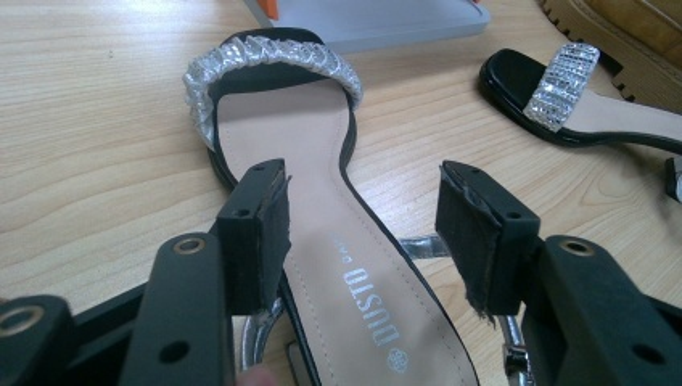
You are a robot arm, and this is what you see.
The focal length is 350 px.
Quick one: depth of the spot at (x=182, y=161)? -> about 18.3 cm
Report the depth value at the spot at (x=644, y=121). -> about 29.0 cm
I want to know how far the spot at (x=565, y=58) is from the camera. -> about 27.8 cm
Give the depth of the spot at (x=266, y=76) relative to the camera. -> about 20.5 cm
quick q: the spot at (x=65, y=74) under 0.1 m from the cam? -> no
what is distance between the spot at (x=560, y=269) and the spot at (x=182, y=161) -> about 17.5 cm
